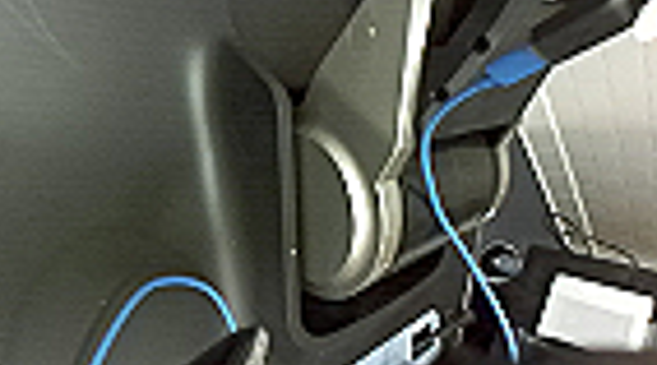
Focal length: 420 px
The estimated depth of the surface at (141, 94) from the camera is 230 mm.
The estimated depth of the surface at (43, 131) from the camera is 197 mm.
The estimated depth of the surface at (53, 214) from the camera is 199 mm.
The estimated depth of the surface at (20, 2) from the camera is 191 mm.
